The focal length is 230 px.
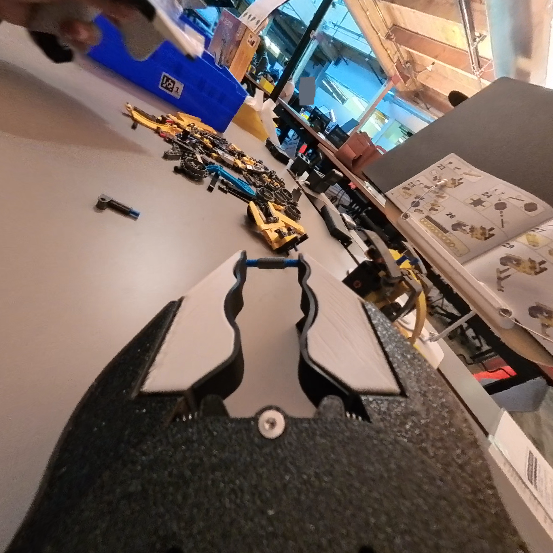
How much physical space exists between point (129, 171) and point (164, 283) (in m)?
0.160

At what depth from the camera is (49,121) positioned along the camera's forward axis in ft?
0.784

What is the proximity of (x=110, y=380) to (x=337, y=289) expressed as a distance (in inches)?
3.33

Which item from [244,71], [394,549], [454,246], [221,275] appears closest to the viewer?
[394,549]

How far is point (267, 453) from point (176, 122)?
51.7 centimetres

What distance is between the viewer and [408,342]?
7.6 centimetres

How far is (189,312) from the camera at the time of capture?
88 millimetres

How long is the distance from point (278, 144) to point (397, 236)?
1.548 m

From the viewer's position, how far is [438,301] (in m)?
4.010

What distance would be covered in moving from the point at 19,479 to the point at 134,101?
1.655ft

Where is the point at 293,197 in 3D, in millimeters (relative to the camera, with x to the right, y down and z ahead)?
(39, -185, 543)

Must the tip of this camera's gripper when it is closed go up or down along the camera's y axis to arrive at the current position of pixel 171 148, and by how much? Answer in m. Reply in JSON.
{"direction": "up", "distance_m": 0.186}

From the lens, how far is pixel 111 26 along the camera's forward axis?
381 mm

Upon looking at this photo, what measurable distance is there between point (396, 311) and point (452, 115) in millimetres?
468

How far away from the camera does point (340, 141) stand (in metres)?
3.068

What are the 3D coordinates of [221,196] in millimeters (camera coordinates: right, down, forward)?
(-85, -124, 358)

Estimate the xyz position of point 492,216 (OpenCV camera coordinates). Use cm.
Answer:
(31.1, -8.7, 33.5)

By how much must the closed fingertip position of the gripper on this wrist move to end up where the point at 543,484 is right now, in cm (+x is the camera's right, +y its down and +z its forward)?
(41.4, 33.7, 20.6)

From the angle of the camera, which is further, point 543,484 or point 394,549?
point 543,484

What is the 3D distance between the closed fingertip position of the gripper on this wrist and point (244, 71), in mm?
1035

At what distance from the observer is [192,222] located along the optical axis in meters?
0.272

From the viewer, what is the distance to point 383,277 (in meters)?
0.165

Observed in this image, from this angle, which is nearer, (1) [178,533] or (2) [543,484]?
(1) [178,533]

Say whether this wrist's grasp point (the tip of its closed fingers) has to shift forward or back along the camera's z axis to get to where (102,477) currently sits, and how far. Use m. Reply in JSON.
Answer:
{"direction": "back", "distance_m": 0.109}

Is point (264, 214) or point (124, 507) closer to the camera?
point (124, 507)

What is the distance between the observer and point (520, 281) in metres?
0.290

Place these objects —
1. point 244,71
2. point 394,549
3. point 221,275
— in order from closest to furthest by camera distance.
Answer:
point 394,549 → point 221,275 → point 244,71
